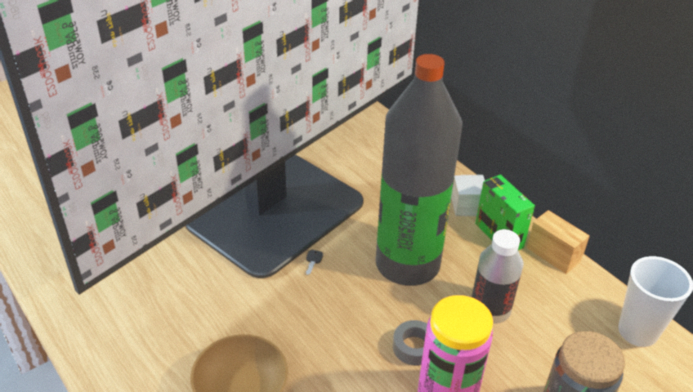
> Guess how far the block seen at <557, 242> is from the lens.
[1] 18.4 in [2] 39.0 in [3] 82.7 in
2
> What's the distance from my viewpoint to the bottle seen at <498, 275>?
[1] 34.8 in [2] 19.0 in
1
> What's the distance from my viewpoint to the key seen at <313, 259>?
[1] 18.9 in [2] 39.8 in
2
